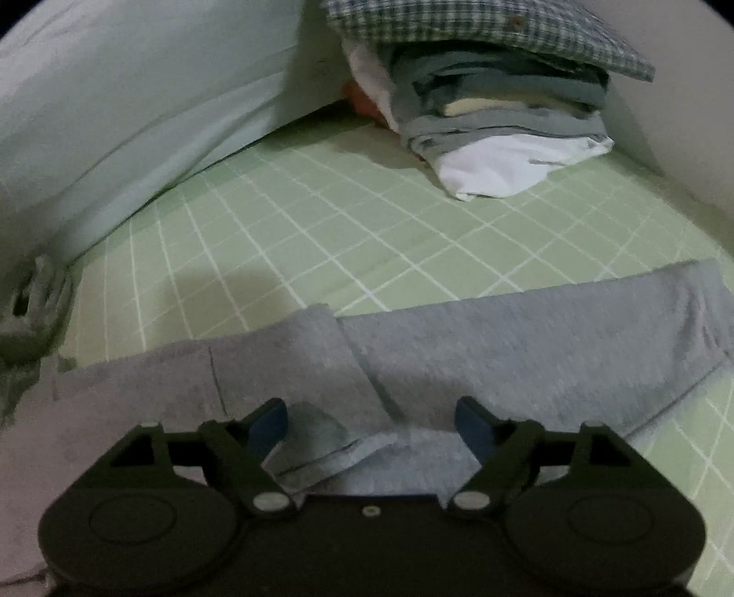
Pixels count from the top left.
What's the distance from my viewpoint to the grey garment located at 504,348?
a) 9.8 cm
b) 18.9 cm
b)
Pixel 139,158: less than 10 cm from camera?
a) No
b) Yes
a)
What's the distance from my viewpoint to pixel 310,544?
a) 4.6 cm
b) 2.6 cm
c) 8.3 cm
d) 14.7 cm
a)
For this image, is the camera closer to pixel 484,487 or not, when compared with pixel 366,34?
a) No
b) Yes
b)
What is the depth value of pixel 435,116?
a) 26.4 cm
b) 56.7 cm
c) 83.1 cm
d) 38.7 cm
a)
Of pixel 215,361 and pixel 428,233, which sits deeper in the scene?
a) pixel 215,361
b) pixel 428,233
b)
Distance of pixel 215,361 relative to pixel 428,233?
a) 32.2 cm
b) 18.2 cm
b)
